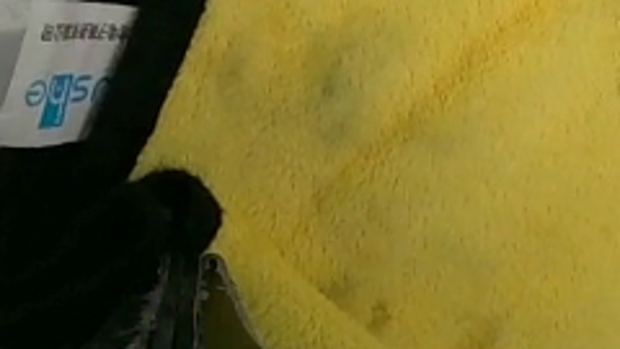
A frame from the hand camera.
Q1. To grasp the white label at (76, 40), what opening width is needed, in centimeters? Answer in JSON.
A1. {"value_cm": 1.3}

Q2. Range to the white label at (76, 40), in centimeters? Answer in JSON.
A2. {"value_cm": 14.5}

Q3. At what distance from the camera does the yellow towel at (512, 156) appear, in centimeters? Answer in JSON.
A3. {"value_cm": 17.6}

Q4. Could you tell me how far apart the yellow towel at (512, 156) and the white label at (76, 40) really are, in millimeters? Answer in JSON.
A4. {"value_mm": 80}

